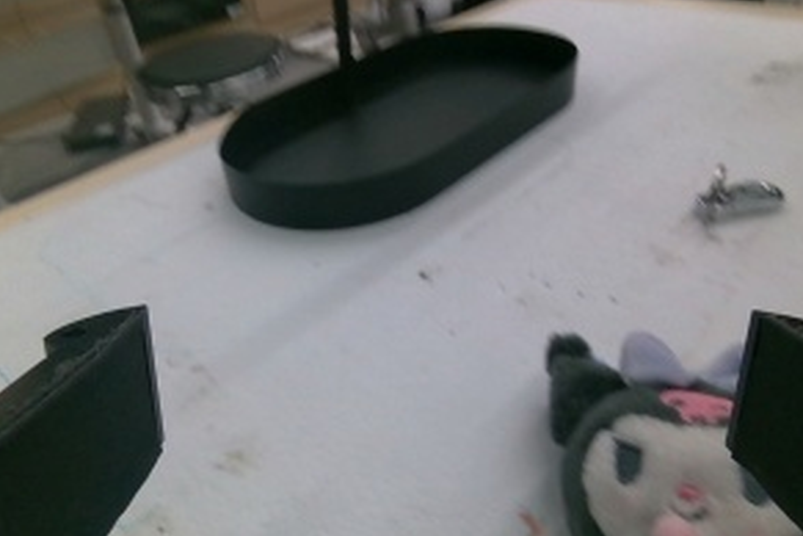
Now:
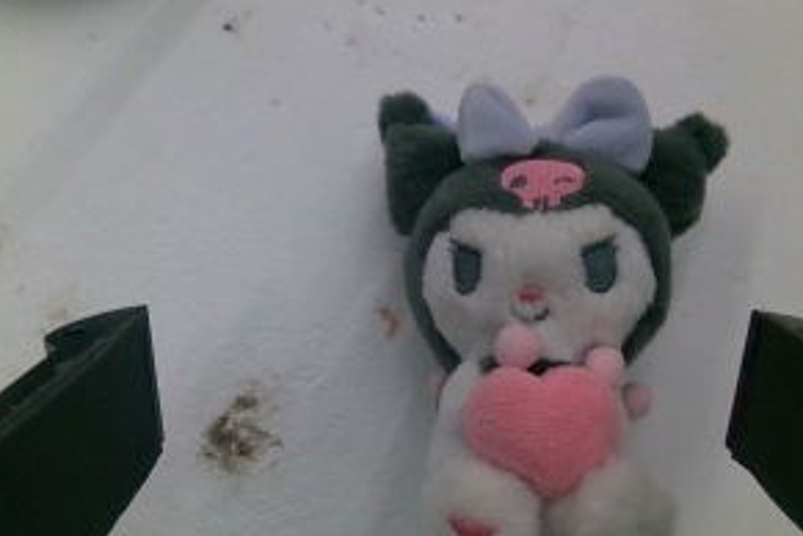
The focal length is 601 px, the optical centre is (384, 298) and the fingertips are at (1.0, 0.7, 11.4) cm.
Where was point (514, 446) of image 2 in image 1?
out of view
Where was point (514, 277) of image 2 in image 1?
[674, 473]
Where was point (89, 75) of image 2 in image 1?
[308, 288]
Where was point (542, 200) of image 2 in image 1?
[699, 417]
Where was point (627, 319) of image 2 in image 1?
out of view
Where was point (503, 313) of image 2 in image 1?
[662, 505]
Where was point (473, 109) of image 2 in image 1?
[636, 346]
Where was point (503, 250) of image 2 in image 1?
[664, 449]
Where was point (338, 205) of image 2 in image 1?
[494, 419]
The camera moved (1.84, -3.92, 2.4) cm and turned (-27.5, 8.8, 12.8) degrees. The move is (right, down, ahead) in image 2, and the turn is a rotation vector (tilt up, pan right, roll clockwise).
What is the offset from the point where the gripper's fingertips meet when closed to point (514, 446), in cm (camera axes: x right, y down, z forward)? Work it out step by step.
In image 1: out of view, so can't triangulate
Depth ≈ 11.2 cm
Right of the camera = (x - centre x) * depth / focal length = (514 - 384) * 11.2 / 601 = 2.4 cm
Down from the camera = (y - centre y) * depth / focal length = (446 - 298) * 11.2 / 601 = 2.8 cm
Offset = (right, down, depth) - fingertips = (2.4, 2.8, 11.2) - (1.0, 0.7, 11.4) = (1.4, 2.1, -0.2) cm
Between the fingers? no
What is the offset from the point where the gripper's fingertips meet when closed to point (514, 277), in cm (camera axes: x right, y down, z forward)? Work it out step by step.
In image 1: (674, 473)
Lens distortion: small
Corrected for the turn = (674, 473) rotated by (27.5, -8.8, -12.8) degrees = (565, 123)
Parallax in y = 123 - 277 = -154 px
Pixels from centre = 123 - 298 = -175 px
Depth = (focal length * move down - pixels from centre * move ahead) / parallax = (601 * (-3.92) - (-175) * 2.4) / (-154) = (-2355.92 - (-420)) / (-154) = -1935.92 / (-154) = 12.6 cm
Right of the camera = (x - centre x) * depth / focal length = (514 - 384) * 12.6 / 601 = 2.7 cm
Down from the camera = (y - centre y) * depth / focal length = (277 - 298) * 12.6 / 601 = -0.4 cm
Offset = (right, down, depth) - fingertips = (2.7, -0.4, 12.6) - (1.0, 0.7, 11.4) = (1.7, -1.1, 1.2) cm
Between the fingers? no
